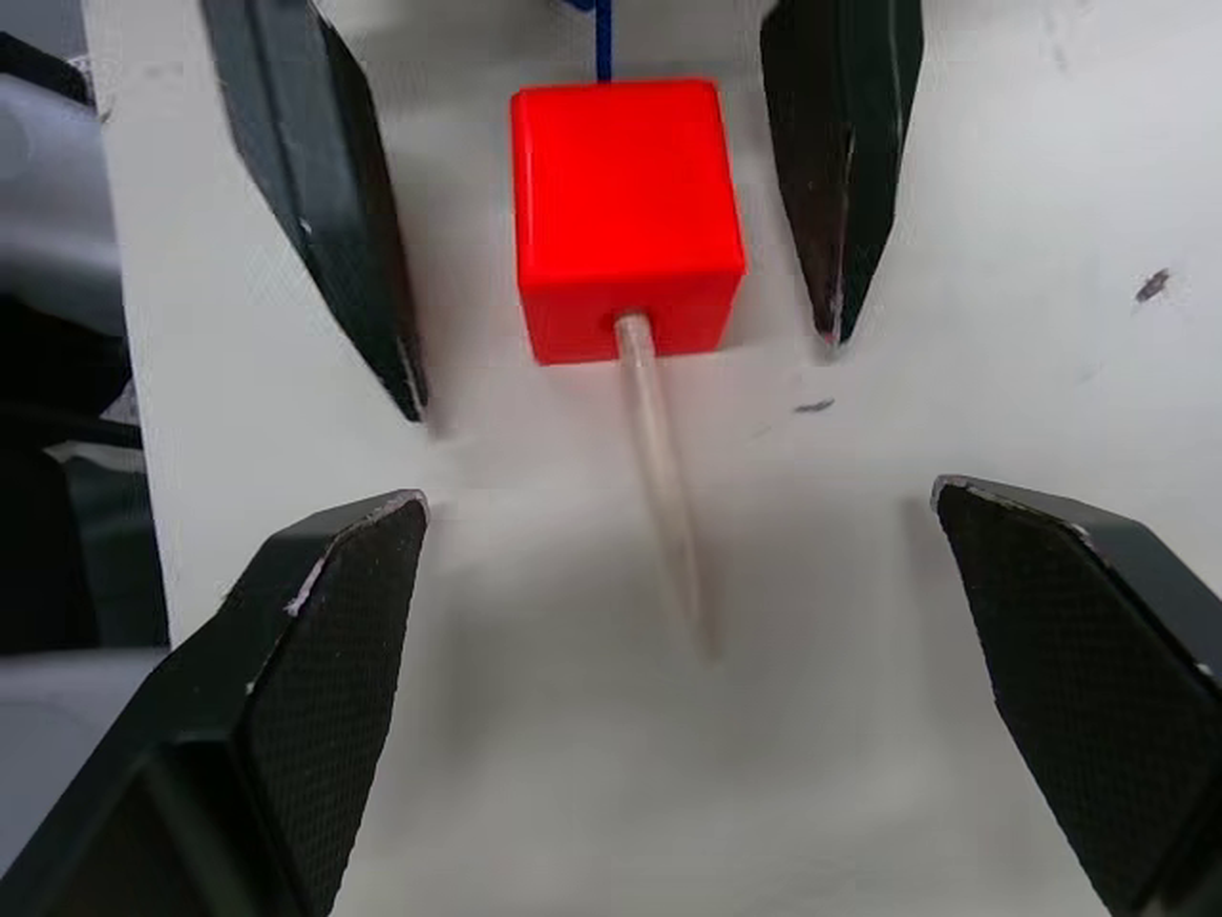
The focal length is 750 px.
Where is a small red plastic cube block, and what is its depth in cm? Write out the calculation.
Location: (621, 163)
Opposite edges: (618, 82), (634, 311)
Apparent size = sqrt((634 - 618)^2 + (311 - 82)^2) = 230 px
Real size ≈ 3.1 cm
Distance = focal length * real size / apparent size = 750 * 3.1 / 230 = 10.1 cm
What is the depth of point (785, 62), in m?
0.110
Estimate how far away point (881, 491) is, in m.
0.112
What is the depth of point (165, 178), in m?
0.124
